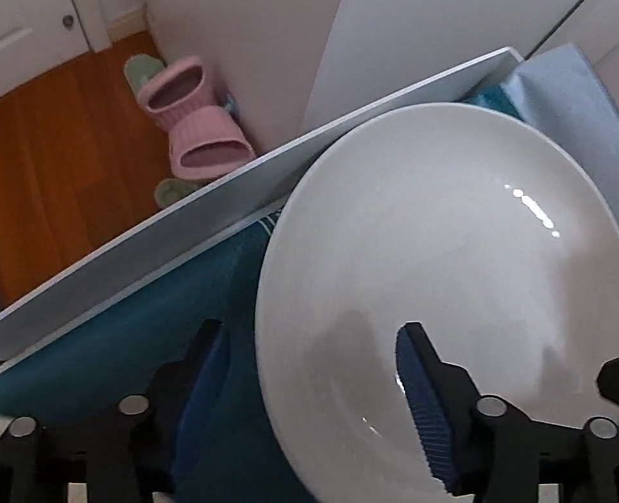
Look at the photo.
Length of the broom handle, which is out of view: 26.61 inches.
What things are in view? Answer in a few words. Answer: Plate, slippers, cloth, tray edge, door, gripper fingers
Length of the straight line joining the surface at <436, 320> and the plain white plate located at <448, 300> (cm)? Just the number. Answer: 1.1
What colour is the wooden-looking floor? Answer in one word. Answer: Brown
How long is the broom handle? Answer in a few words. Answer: 26.61 inches
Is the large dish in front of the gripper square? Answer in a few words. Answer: No, it's round.
